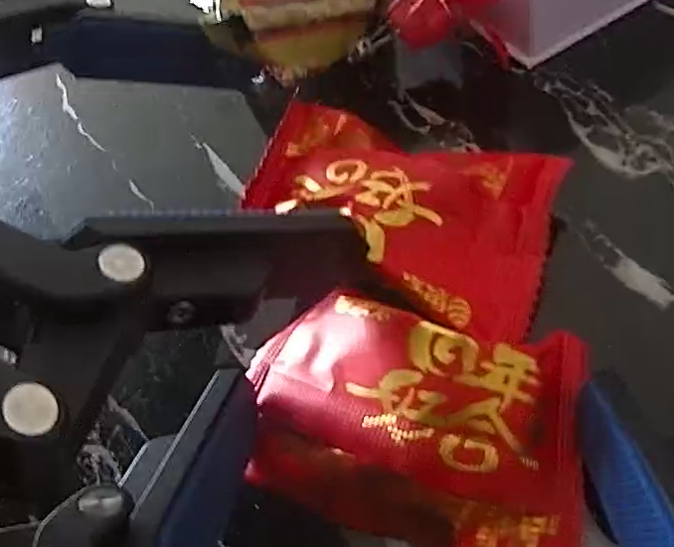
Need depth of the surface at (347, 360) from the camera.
11.7 cm
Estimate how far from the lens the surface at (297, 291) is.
11.8 cm
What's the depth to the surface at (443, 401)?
10.9 cm
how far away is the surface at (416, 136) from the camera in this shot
17.5 cm
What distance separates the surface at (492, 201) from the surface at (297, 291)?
5.3 cm
